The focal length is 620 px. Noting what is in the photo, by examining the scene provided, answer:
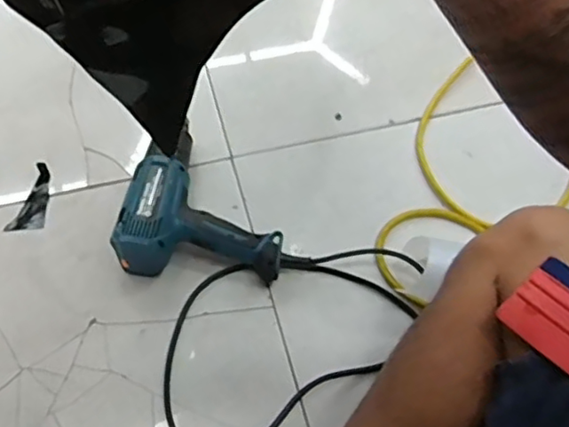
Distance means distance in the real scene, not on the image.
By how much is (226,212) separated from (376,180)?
0.689 ft

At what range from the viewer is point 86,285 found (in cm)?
75.2

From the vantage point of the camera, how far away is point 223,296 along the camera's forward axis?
74.0 cm

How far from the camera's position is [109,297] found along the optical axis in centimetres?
73.9

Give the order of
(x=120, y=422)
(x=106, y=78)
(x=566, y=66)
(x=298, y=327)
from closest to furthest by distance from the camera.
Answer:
(x=566, y=66), (x=106, y=78), (x=120, y=422), (x=298, y=327)

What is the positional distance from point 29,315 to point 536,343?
1.821ft

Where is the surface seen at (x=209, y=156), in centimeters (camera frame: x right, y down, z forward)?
(-10.6, -7.9, 85.9)

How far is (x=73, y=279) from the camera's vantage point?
75.6 cm

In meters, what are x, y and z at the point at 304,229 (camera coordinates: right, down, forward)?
(0.025, 0.021, 0.810)

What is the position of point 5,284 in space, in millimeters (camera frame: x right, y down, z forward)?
(-346, 88, 748)

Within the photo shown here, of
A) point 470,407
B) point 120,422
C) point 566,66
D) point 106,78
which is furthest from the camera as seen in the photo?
point 120,422

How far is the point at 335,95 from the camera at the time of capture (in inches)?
36.15

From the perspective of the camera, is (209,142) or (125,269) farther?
(209,142)

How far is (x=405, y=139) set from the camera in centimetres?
86.7

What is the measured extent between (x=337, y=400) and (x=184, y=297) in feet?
0.711

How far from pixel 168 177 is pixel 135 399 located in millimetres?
267

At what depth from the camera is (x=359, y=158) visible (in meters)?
0.867

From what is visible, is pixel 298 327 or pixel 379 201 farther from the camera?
pixel 379 201

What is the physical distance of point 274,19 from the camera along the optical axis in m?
0.916

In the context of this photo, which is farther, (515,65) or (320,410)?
(320,410)

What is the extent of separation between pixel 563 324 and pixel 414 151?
39.3 cm

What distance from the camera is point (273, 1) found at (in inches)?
35.31

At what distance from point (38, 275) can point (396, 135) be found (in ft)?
1.689
